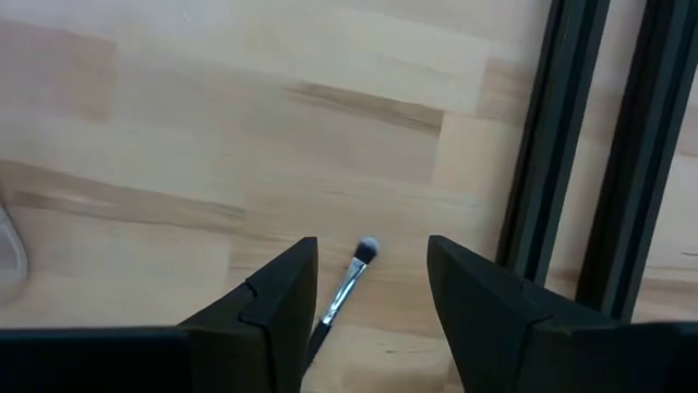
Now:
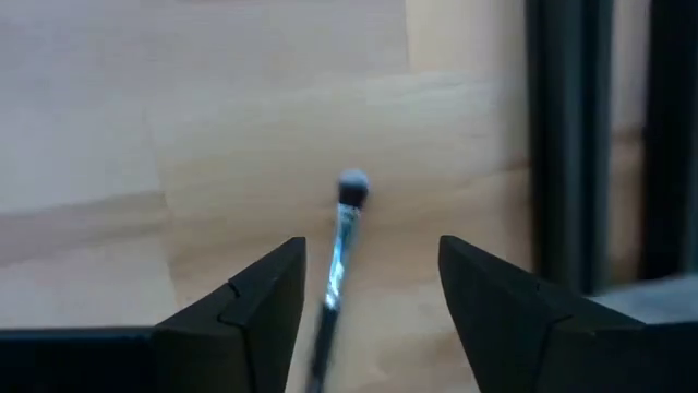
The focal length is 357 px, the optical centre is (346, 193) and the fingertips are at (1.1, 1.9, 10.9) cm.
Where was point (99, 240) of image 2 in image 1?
[184, 226]
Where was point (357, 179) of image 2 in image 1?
[371, 243]
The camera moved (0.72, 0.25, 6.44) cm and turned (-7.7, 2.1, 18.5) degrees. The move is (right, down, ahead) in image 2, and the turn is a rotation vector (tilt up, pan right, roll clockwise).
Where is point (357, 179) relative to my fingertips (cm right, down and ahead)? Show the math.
Match in image 1: (371, 243)
Lens distortion: small
With the camera's turn undone = (371, 243) rotated by (7.7, -2.1, -18.5) degrees = (365, 187)
Disparity in x = 365 − 357 = 8 px, too small to triangulate
Depth by eye ≈ 14.5 cm
Right of the camera = (x − centre x) × depth / focal length = (357 − 346) × 14.5 / 357 = 0.4 cm
Down from the camera = (y − centre y) × depth / focal length = (179 − 193) × 14.5 / 357 = -0.6 cm
From the fingertips = (right, down, depth) − fingertips = (0.4, -0.6, 14.5) − (1.1, 1.9, 10.9) = (-0.7, -2.5, 3.6) cm
Between the fingers? no
